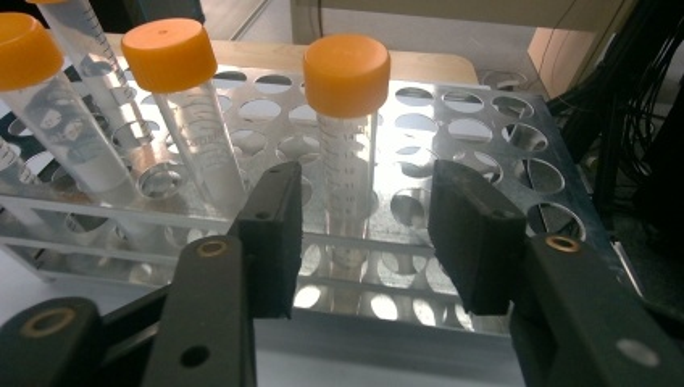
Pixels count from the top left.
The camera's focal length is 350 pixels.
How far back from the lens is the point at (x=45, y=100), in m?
Roughly 0.096 metres.
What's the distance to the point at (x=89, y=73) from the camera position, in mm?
Roughly 147 millimetres.
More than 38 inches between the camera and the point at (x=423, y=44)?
Yes.
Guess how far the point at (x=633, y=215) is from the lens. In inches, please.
Roughly 43.5 inches.
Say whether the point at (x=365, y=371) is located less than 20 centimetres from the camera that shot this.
Yes.
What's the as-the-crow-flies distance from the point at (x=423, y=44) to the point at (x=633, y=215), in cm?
Roughly 129.9 centimetres.
